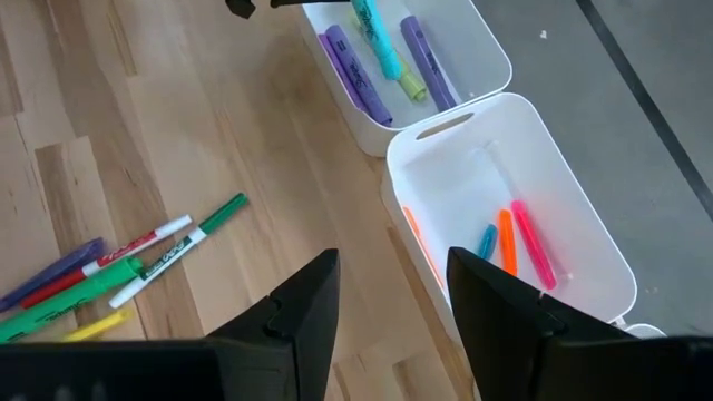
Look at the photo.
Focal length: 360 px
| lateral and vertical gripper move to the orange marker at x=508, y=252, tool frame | right 0.128m and down 0.109m |
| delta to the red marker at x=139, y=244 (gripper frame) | left 0.199m, down 0.085m and forward 0.175m |
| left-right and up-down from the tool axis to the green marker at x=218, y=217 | left 0.137m and down 0.069m |
